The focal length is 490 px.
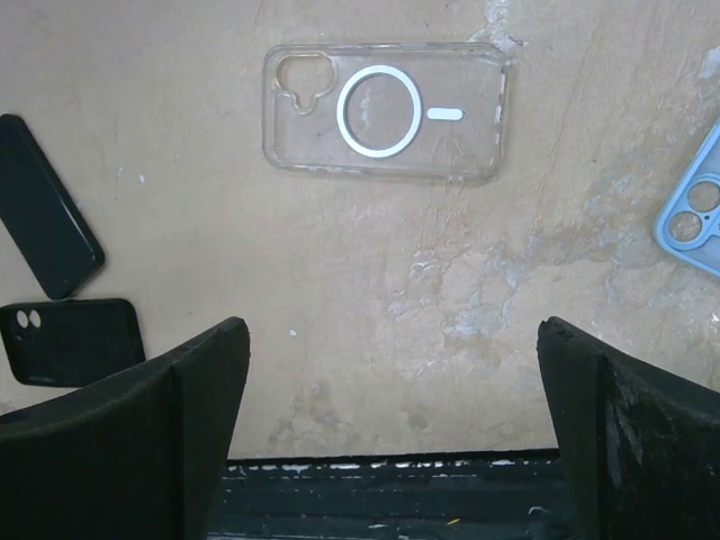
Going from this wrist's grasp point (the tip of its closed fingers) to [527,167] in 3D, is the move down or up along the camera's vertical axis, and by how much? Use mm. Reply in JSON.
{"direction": "up", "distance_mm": 77}

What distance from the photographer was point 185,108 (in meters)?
0.355

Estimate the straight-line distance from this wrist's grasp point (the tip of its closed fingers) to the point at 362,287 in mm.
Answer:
179

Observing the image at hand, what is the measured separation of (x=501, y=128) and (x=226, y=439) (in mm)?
224

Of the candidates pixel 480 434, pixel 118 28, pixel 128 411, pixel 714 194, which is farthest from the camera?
pixel 118 28

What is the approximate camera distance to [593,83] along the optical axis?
0.254 m

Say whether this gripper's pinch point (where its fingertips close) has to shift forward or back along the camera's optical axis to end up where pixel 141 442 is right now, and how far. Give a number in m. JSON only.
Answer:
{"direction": "back", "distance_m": 0.060}

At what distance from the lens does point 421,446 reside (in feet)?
1.090

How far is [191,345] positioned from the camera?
121mm

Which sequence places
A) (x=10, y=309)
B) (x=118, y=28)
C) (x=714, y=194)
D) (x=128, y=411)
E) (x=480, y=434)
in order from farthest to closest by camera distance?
(x=10, y=309) → (x=118, y=28) → (x=480, y=434) → (x=714, y=194) → (x=128, y=411)

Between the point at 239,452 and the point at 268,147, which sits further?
the point at 239,452

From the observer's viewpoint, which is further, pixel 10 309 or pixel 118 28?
pixel 10 309

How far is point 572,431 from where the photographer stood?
116 mm

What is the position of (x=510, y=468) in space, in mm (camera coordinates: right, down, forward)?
(98, 129, 307)

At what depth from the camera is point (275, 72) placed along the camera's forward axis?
32.4cm

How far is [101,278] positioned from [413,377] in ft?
0.889

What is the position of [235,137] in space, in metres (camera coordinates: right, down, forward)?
(-0.085, -0.091, 0.344)

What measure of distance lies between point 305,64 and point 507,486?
30.2 cm

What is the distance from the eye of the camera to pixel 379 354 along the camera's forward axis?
331 millimetres

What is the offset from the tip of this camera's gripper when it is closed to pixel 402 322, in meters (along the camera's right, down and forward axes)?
(0.018, 0.017, 0.172)

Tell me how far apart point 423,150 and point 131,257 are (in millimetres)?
250

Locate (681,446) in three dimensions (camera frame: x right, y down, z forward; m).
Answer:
(0.049, 0.027, 0.070)

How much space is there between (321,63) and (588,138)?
0.168 m

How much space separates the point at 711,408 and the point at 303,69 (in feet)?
0.982

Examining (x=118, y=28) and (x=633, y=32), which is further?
(x=118, y=28)

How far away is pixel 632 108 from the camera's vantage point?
0.815ft

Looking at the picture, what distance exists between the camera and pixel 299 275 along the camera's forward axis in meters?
0.344
